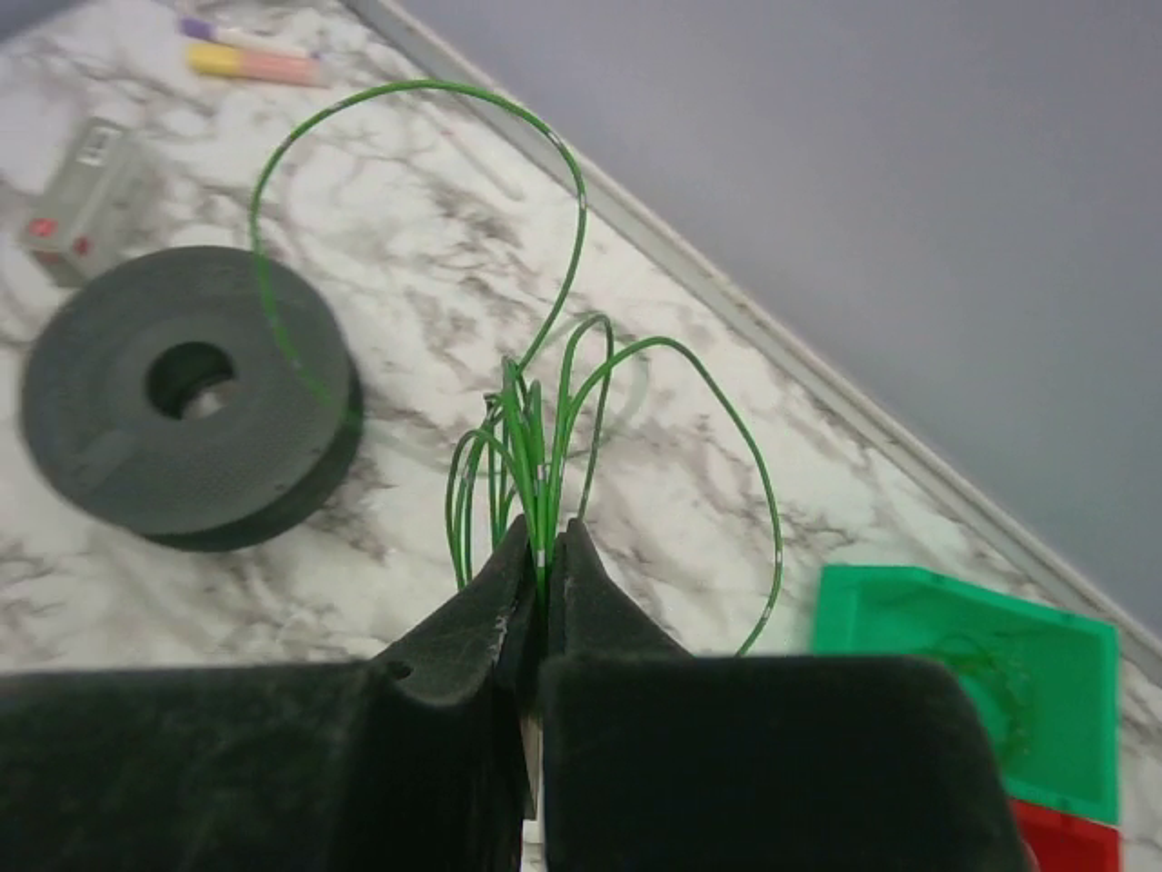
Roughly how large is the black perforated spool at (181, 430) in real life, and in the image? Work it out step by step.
Physical size ≈ 19.4 cm
Opposite edges: (140, 533), (251, 259)
Size in the image = √((251 - 140)² + (533 - 259)²) = 296 px
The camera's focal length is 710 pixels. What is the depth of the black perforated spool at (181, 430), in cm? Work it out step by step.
Depth = focal length × physical size / size in the image = 710 × 19.4 / 296 = 46.5 cm
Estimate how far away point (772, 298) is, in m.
0.60
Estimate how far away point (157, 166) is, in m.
0.58
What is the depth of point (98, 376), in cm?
44.6
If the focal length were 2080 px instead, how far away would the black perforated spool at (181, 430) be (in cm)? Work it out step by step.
Depth = focal length × physical size / size in the image = 2080 × 19.4 / 296 = 136.3 cm
